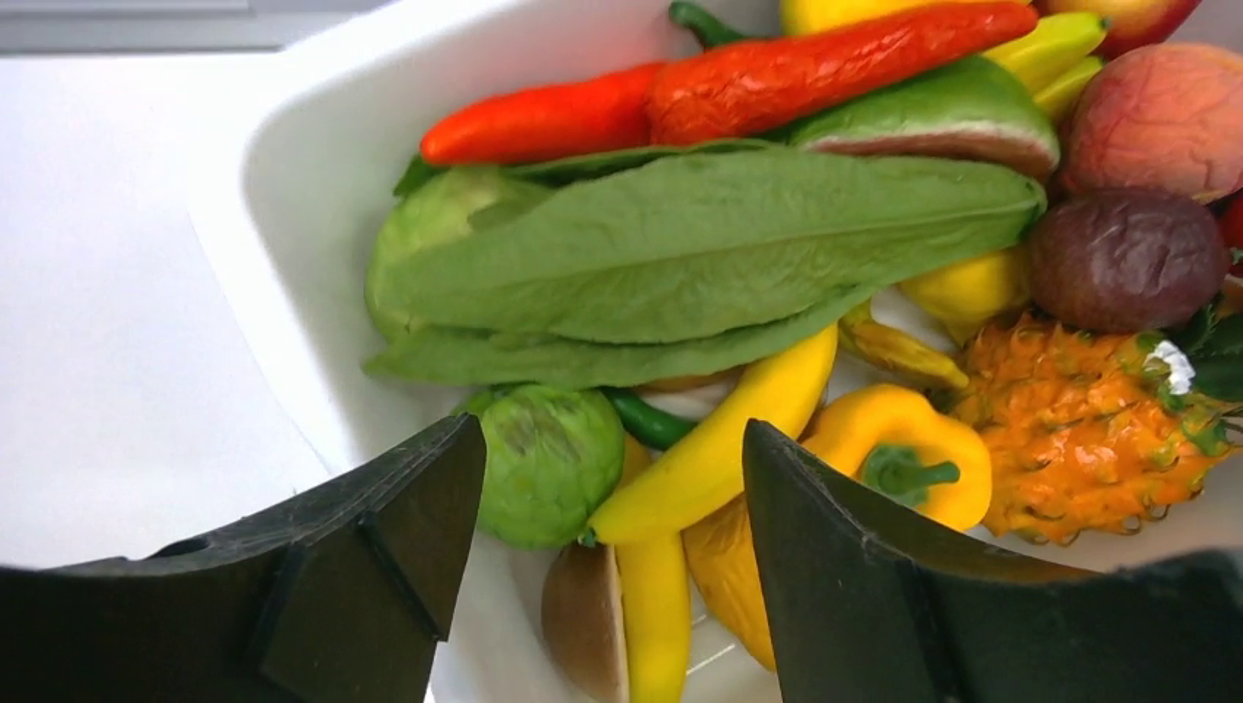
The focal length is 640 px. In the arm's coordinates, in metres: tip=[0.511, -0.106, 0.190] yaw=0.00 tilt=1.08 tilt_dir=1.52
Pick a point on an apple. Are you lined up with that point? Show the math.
Apple: pixel (1136, 32)
Spot straight below the gripper: (597, 448)
Offset right in the picture ~ 0.218 m
Offset up in the picture ~ 0.170 m
Picture right, in the arm's axes = (cos(yaw), sin(yaw)) = (cos(0.00), sin(0.00)) = (1.000, 0.000)
Picture up, in the arm's axes = (-sin(yaw), cos(yaw)) = (0.000, 1.000)
Move = offset right * picture right + offset up * picture up = 0.218 * (1.000, 0.000) + 0.170 * (0.000, 1.000) = (0.218, 0.170) m
New position = tip + move = (0.511, -0.106) + (0.218, 0.170) = (0.729, 0.064) m
Distance to move = sqrt(0.218**2 + 0.170**2) = 0.276 m
Lined up (within 0.02 m)? 0.276 >= 0.02, so no
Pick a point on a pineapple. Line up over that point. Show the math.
Pineapple: pixel (1094, 416)
Spot straight below the gripper: (597, 448)
Offset right in the picture ~ 0.192 m
Offset up in the picture ~ 0.013 m
Picture right, in the arm's axes = (cos(yaw), sin(yaw)) = (cos(0.00), sin(0.00)) = (1.000, 0.000)
Picture up, in the arm's axes = (-sin(yaw), cos(yaw)) = (0.000, 1.000)
Move = offset right * picture right + offset up * picture up = 0.192 * (1.000, 0.000) + 0.013 * (0.000, 1.000) = (0.192, 0.013) m
New position = tip + move = (0.511, -0.106) + (0.192, 0.013) = (0.703, -0.093) m
Distance to move = sqrt(0.192**2 + 0.013**2) = 0.192 m
Lined up already (within 0.02 m)? 0.192 >= 0.02, so no
